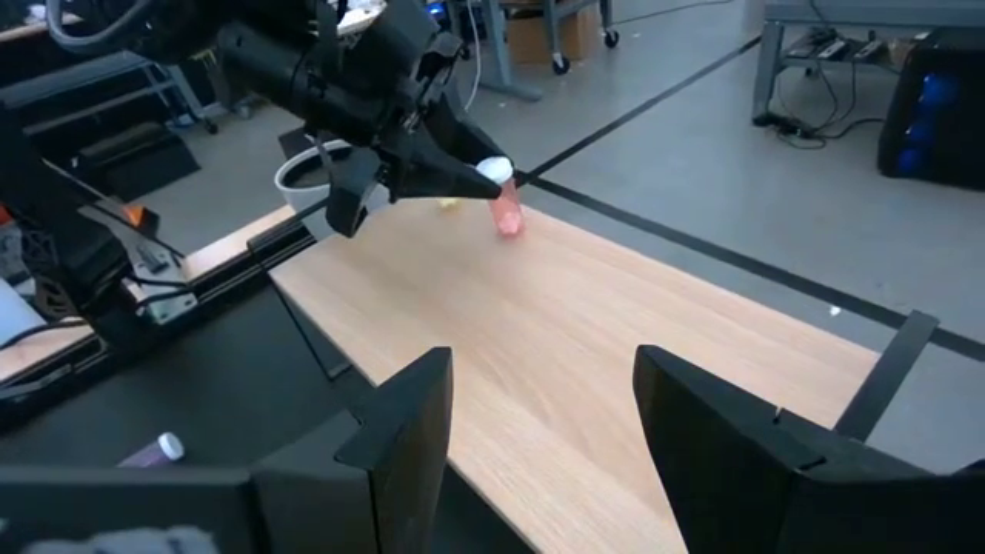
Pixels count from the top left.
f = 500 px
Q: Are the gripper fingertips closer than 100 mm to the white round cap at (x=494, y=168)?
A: no
